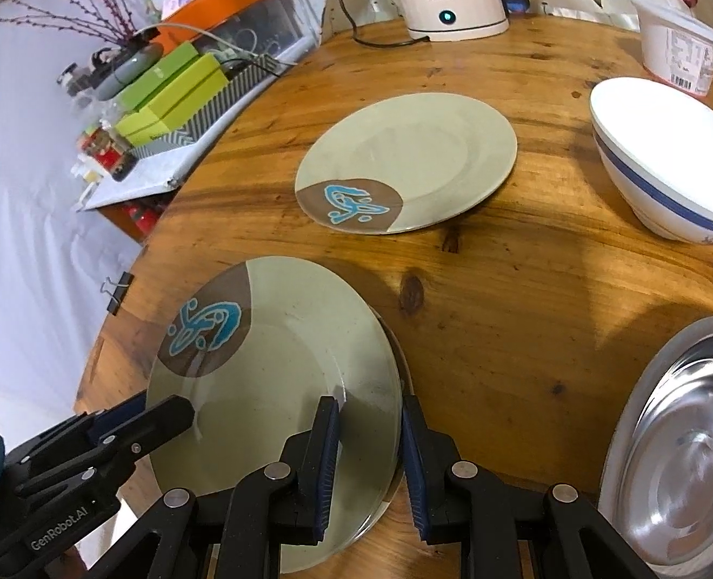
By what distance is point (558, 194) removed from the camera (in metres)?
0.17

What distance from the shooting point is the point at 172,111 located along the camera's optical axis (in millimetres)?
422

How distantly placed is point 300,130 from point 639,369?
0.34 metres

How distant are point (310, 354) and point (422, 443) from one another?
69mm

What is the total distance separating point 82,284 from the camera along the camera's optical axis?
0.83m

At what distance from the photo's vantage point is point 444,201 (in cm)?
17.0

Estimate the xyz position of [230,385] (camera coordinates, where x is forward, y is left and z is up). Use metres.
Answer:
(0.153, 0.064, -0.047)

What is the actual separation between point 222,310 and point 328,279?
66mm

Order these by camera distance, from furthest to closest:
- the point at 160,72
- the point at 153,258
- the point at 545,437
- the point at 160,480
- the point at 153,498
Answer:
the point at 160,72
the point at 153,258
the point at 153,498
the point at 160,480
the point at 545,437

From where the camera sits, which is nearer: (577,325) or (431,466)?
(431,466)

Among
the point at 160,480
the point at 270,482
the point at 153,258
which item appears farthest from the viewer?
the point at 153,258

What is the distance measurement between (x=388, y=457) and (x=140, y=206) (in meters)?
1.06

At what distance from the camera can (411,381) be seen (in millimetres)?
133

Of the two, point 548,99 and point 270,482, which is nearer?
point 270,482

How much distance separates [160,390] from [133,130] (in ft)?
1.94

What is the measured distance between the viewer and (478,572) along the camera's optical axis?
40 mm

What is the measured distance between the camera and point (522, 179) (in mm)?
179

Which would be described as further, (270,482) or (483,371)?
(483,371)

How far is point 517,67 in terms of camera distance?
24.9 cm

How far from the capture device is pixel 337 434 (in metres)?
0.11

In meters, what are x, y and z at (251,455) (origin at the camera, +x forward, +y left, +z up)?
(0.134, 0.049, -0.075)

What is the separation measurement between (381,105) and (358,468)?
255 millimetres

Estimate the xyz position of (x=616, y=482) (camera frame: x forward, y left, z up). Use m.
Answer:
(0.064, -0.079, -0.056)
